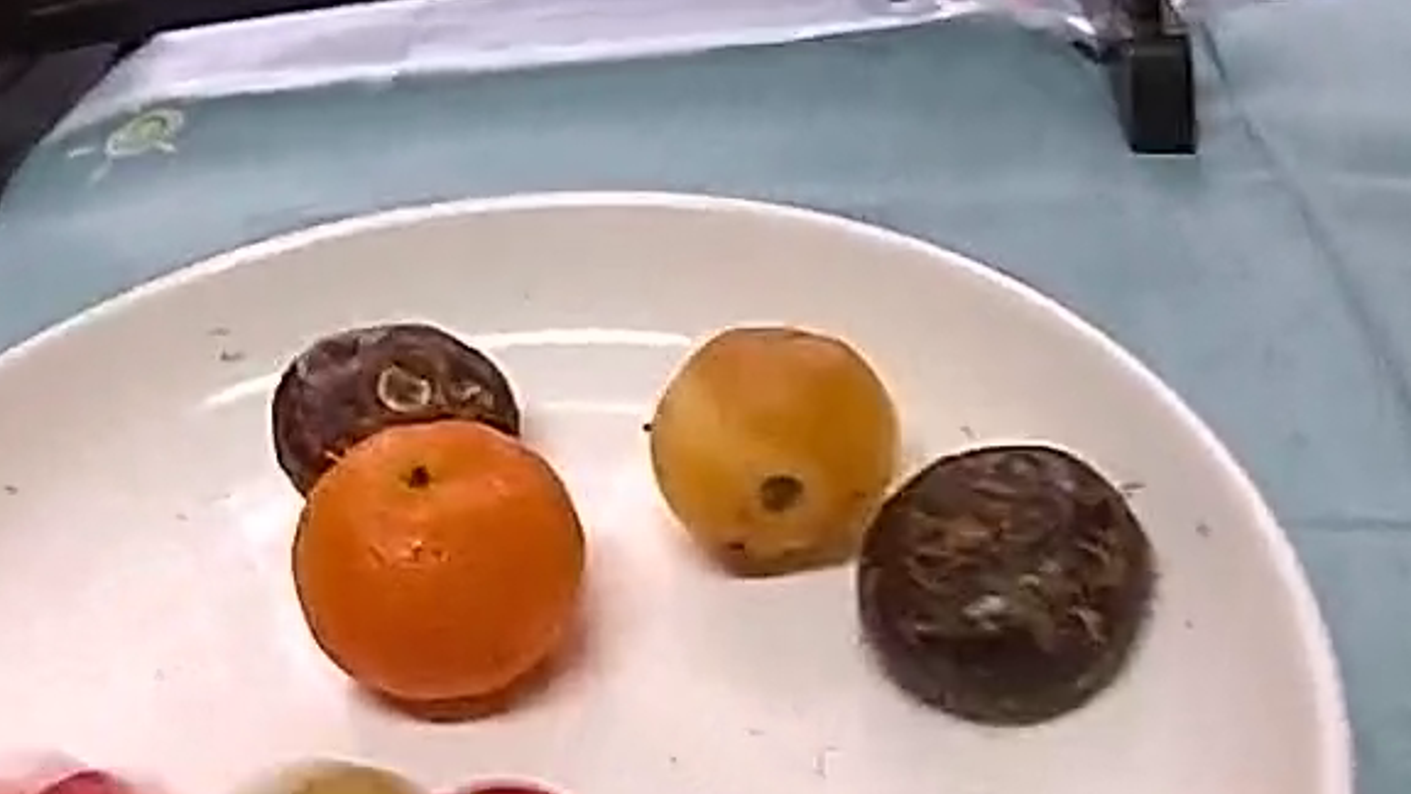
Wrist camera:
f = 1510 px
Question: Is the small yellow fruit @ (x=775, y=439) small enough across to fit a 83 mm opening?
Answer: yep

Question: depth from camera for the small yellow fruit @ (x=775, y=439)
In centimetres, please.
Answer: Around 22.7 cm.

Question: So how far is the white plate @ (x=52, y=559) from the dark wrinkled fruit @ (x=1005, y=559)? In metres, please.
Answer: Best guess: 0.173 m.

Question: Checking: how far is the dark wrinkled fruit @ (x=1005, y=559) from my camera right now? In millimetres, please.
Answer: It's roughly 202 mm from the lens.

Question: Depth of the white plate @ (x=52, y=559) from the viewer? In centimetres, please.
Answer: About 27.8 cm from the camera.

